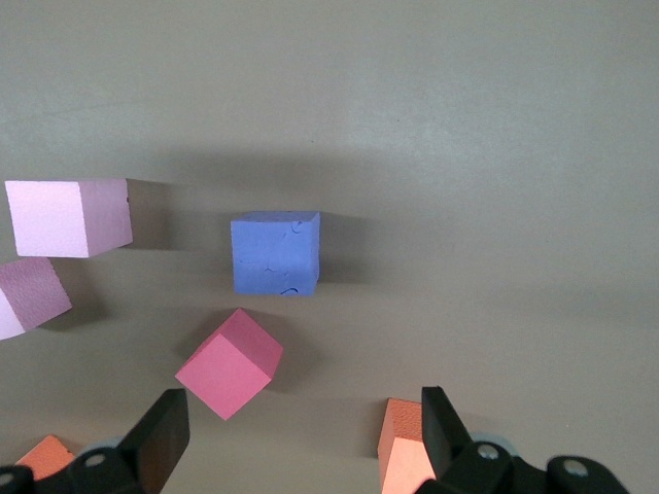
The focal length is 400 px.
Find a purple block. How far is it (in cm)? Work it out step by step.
Pixel: (33, 295)
Endpoints: (15, 262), (36, 325)
Apparent size = √((36 - 15)² + (325 - 262)²) = 66 px
Actual size ≈ 5.9 cm
Depth = focal length × actual size / apparent size = 400 × 5.9 / 66 = 35.8 cm
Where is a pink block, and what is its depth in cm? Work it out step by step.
Pixel: (234, 364)
Endpoints: (199, 399), (266, 332)
Apparent size = √((266 - 199)² + (399 - 332)²) = 95 px
Actual size ≈ 8.0 cm
Depth = focal length × actual size / apparent size = 400 × 8.0 / 95 = 33.7 cm
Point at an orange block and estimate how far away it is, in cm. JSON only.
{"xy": [406, 468], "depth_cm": 34.2}
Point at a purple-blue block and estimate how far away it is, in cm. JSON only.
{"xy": [275, 244], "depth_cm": 30.4}
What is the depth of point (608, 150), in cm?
33.1
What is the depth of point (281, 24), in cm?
32.2
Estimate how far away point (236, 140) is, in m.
0.34
